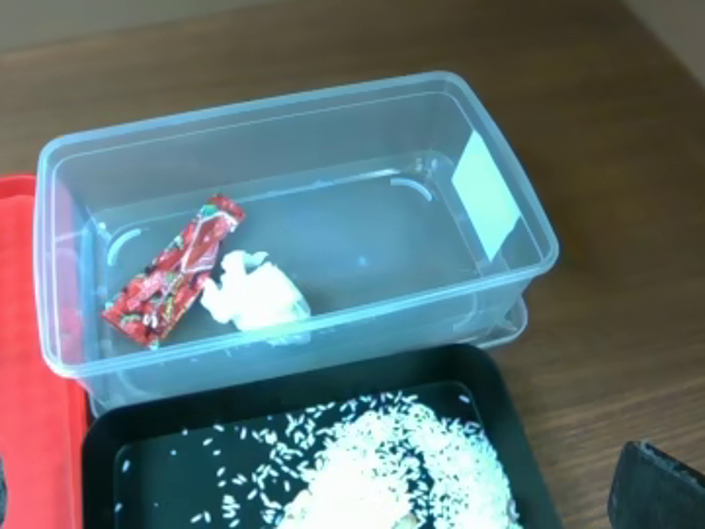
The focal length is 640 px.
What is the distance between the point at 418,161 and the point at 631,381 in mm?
234

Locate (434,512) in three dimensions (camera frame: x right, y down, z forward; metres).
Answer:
(0.051, 0.155, 0.407)

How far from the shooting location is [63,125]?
1.853 ft

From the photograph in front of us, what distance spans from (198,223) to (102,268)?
0.082 m

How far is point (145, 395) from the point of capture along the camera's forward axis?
1.316 ft

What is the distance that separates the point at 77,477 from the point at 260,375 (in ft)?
0.439

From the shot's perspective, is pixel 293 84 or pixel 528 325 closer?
pixel 528 325

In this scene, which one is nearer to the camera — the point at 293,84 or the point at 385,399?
the point at 385,399

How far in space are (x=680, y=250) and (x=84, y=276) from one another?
47.1 centimetres

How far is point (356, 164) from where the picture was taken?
0.531 metres

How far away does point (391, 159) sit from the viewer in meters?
0.538

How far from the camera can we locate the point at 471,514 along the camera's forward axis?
0.408 m

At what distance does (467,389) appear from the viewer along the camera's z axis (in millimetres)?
450

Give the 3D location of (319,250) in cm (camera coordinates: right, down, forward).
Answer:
(-2.7, -1.1, 50.1)

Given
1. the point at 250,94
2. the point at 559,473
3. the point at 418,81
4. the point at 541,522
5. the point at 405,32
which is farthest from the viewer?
the point at 405,32

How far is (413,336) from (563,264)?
0.168 metres

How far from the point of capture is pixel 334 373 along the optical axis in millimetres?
427

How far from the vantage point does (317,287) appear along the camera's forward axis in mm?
482

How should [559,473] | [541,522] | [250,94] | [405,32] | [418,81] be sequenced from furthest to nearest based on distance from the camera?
[405,32] → [250,94] → [418,81] → [559,473] → [541,522]

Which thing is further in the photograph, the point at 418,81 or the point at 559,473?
the point at 418,81

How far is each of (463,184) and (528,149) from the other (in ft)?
0.397

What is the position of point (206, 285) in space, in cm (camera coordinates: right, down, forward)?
(-10.8, 1.5, 46.0)

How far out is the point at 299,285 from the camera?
0.482m
